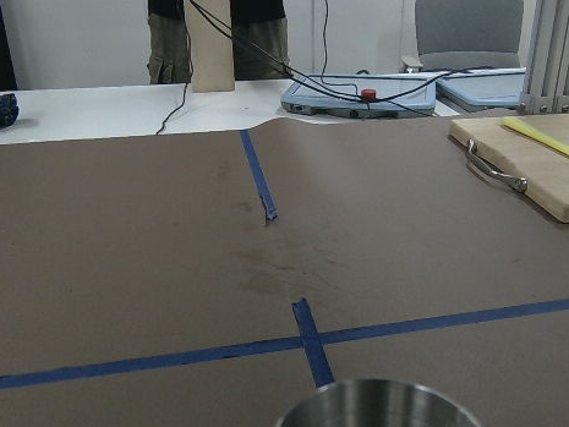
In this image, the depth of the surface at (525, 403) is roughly 0.284 m.
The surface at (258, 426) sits 0.279 m from the camera.
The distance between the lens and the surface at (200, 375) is 0.312 m.
